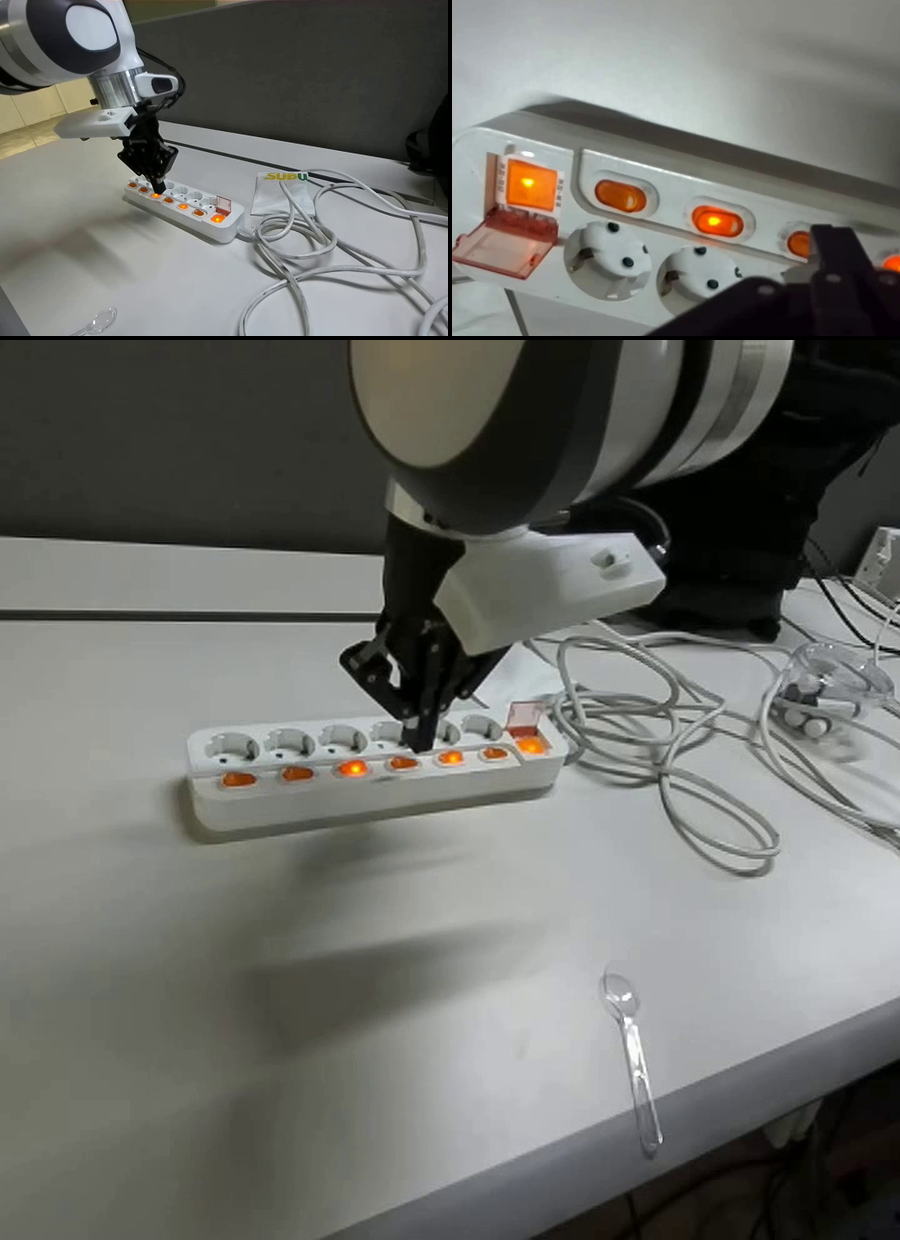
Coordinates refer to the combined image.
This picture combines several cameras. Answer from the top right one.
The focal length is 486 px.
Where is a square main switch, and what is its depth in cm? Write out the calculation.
Location: (531, 184)
Endpoints: (506, 181), (556, 191)
Size in pixels = sqrt((556 - 506)^2 + (191 - 181)^2) = 51 px
True size ≈ 2.2 cm
Distance = focal length * true size / size in pixels = 486 * 2.2 / 51 = 21.0 cm
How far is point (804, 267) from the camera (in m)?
0.20
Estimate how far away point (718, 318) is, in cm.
10.8
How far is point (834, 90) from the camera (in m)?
0.22
